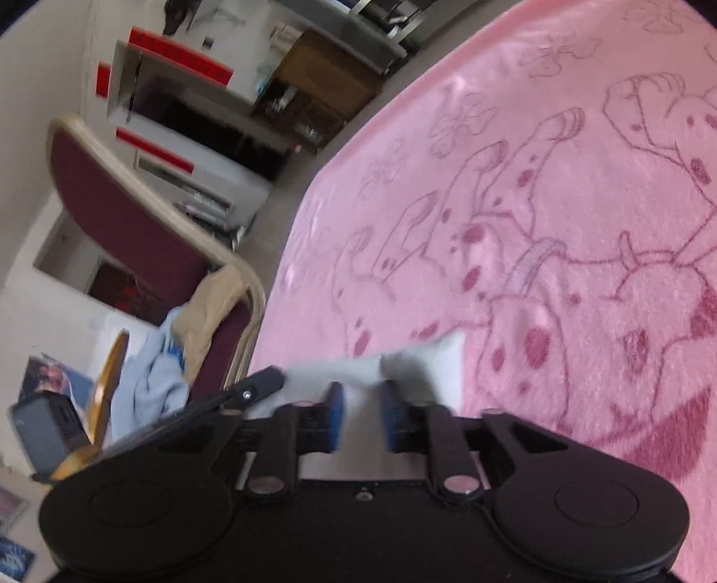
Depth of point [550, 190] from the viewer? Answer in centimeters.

about 12cm

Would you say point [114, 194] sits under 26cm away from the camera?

no

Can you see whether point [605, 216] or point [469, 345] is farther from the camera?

point [469, 345]

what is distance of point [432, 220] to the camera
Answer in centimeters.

about 18cm

